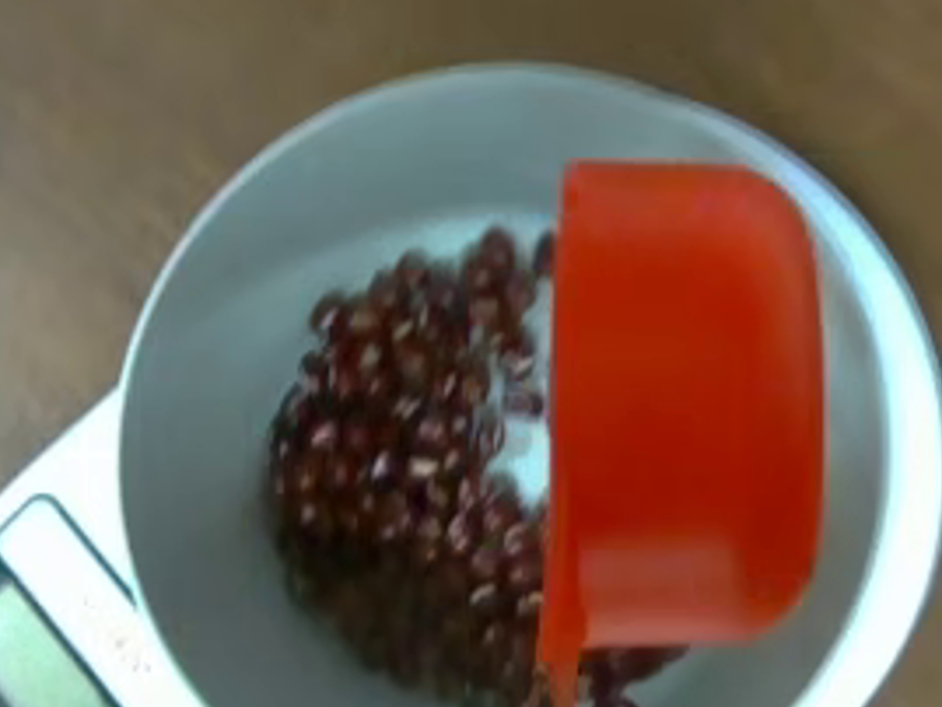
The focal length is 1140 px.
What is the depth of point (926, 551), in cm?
22.2
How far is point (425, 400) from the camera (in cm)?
21.3
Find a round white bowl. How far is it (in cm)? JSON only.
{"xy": [425, 162], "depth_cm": 20.3}
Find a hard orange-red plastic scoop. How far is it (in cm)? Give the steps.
Location: (691, 362)
Edges: (551, 447), (820, 458)
Size in the image = sqrt((820 - 551)^2 + (458 - 447)^2) = 269 px
Actual size ≈ 2.6 cm
Distance from the camera = focal length * actual size / size in the image = 1140 * 2.6 / 269 = 11.0 cm
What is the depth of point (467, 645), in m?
0.203
